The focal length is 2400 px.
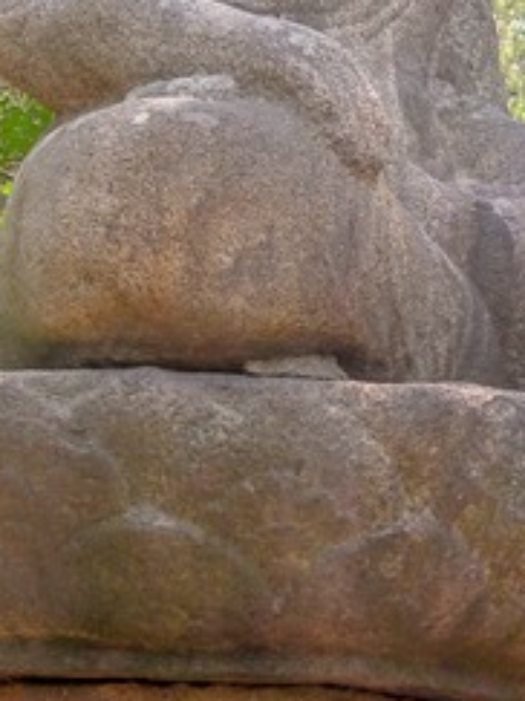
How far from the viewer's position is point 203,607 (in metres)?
2.76

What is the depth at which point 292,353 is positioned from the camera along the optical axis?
9.67 feet

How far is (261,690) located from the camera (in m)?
2.95

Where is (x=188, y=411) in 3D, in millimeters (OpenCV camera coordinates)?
(-82, 68, 2700)

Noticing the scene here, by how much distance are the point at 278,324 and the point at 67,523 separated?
371mm

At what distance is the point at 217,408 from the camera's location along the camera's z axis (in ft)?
8.88

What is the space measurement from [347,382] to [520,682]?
0.55 metres

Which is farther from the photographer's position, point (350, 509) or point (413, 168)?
point (413, 168)

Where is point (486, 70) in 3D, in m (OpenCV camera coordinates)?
(0.38, -0.47, 4.03)

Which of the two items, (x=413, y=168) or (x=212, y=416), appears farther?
(x=413, y=168)

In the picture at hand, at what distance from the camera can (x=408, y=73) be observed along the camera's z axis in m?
3.82

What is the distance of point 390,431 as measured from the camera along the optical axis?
108 inches

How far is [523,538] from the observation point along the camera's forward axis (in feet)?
9.33

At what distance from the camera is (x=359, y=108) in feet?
10.2

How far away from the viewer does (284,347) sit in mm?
2936

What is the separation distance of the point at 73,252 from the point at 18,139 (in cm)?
450

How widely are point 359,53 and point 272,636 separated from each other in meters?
1.21

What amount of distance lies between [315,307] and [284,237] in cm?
10

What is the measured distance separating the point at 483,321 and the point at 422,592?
638mm

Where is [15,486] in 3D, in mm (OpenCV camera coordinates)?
(-279, 153, 2730)
